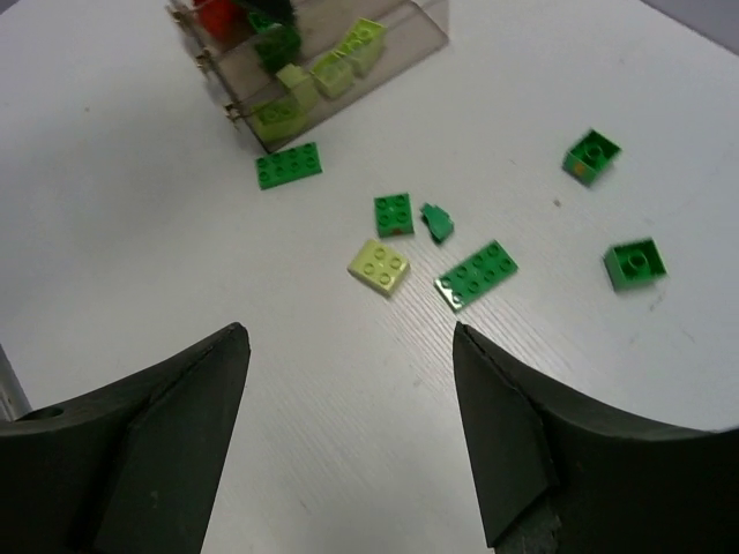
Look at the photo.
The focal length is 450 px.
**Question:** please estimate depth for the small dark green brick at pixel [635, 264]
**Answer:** Roughly 35.3 centimetres.

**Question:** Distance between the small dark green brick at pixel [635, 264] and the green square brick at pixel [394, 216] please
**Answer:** About 19.7 centimetres.

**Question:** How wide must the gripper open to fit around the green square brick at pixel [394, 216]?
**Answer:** About 3.1 centimetres.

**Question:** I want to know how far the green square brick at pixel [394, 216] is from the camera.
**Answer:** Close to 39.5 centimetres.

